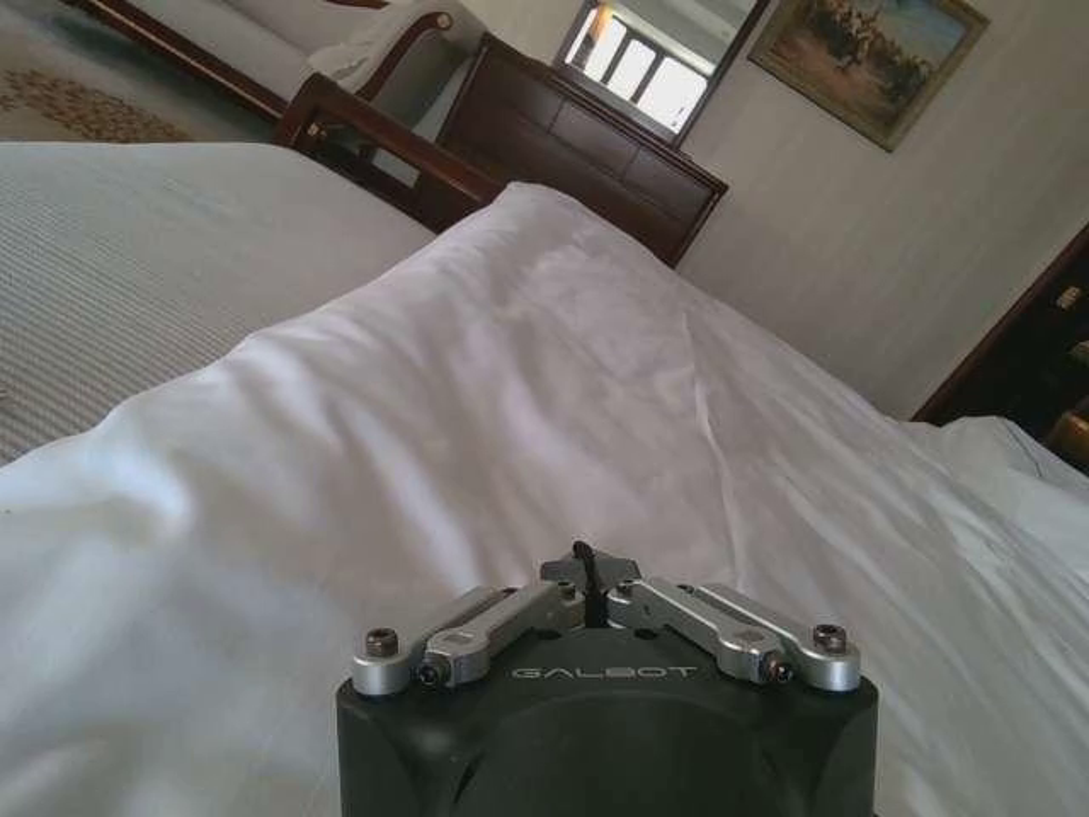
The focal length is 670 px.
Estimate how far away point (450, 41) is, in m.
2.483
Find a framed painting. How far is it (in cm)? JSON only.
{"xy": [872, 60], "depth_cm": 295.8}
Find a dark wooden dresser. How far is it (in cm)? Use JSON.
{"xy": [523, 123], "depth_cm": 277.0}
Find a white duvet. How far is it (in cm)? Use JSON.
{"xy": [528, 392], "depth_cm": 44.1}
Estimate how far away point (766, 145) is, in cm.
313.0
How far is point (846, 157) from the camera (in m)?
3.117
